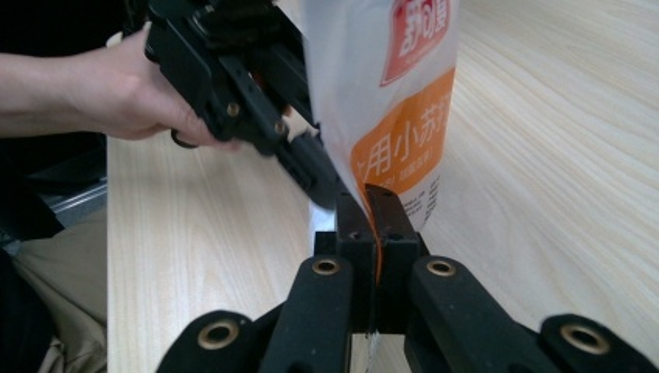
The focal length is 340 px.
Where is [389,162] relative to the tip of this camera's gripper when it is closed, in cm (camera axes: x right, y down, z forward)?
(1.2, -1.5, 0.6)

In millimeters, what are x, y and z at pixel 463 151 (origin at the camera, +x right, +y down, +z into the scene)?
(99, -26, 248)

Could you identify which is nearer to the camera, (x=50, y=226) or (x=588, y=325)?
(x=588, y=325)

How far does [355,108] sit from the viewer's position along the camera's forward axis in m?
0.092

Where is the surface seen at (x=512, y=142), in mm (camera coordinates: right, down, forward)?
(133, -32, 245)

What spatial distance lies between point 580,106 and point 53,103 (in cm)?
37.0

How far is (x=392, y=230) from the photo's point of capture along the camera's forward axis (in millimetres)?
79

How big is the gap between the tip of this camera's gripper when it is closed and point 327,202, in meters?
0.048

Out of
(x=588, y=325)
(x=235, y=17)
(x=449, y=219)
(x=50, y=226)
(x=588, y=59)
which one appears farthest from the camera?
(x=50, y=226)

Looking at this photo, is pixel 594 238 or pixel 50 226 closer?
pixel 594 238

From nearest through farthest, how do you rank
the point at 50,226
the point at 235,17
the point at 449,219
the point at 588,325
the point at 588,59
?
the point at 588,325
the point at 235,17
the point at 449,219
the point at 588,59
the point at 50,226

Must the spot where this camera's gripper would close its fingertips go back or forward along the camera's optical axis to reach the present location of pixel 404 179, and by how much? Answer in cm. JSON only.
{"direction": "forward", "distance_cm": 2.5}

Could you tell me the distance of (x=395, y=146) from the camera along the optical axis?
11.7cm

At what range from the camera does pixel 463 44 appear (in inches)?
12.92

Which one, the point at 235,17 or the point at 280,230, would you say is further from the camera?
the point at 280,230

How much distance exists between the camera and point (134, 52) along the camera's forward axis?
200 mm

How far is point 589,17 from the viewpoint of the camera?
1.046 feet

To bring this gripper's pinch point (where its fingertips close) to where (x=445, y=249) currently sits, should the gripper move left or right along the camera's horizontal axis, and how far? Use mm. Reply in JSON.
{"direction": "right", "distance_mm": 62}

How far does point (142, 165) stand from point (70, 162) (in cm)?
108.7

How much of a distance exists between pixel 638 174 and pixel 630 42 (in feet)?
0.500

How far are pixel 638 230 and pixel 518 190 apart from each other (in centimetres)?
6.4

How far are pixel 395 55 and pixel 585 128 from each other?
0.224m

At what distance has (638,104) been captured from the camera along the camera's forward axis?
0.804 ft

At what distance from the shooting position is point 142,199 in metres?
0.277

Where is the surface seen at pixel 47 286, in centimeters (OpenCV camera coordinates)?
(-28.9, 10.3, 34.5)

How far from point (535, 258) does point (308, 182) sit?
0.138 m

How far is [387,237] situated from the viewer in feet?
0.250
